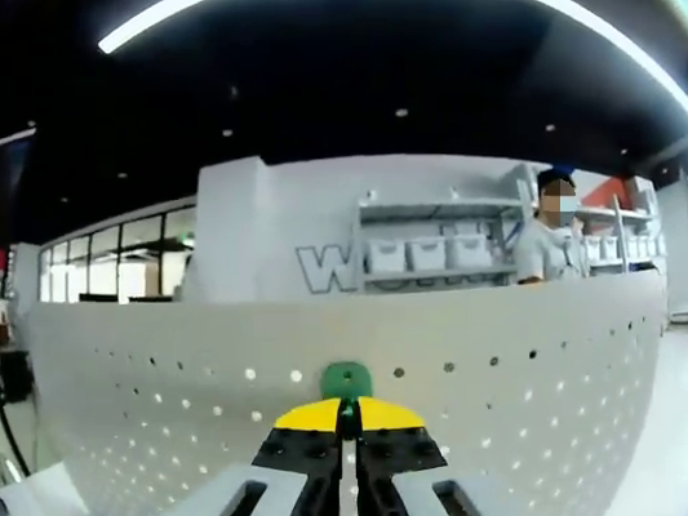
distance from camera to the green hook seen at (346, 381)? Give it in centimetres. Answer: I'd say 12.2 centimetres.
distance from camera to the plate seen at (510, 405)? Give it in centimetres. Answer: I'd say 11.5 centimetres.
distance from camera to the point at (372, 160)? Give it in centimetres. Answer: I'd say 278.6 centimetres.
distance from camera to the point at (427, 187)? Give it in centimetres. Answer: I'd say 268.2 centimetres.
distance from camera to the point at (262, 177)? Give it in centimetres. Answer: I'd say 274.7 centimetres.
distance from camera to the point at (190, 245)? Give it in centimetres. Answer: I'd say 330.0 centimetres.
